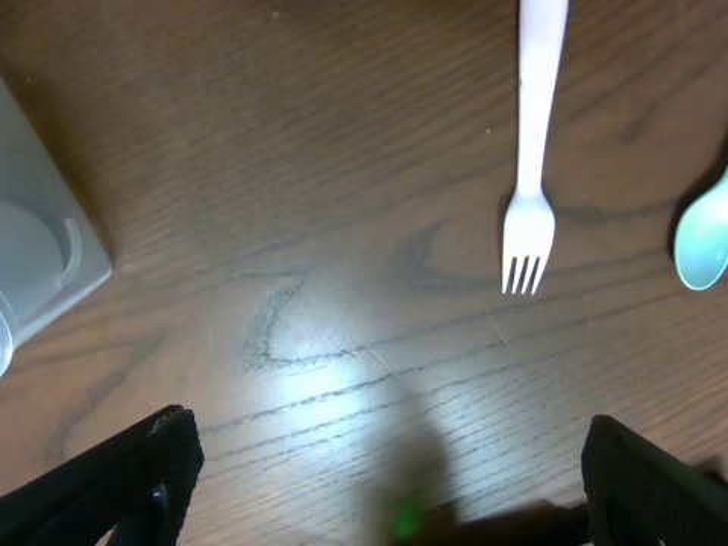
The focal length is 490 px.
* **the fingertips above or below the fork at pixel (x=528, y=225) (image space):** below
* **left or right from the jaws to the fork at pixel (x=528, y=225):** right
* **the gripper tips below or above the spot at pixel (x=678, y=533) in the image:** above
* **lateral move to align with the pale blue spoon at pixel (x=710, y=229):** right: 164 millimetres
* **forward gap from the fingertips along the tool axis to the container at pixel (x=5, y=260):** 98 millimetres
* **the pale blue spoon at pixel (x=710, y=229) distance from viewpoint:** 247 millimetres
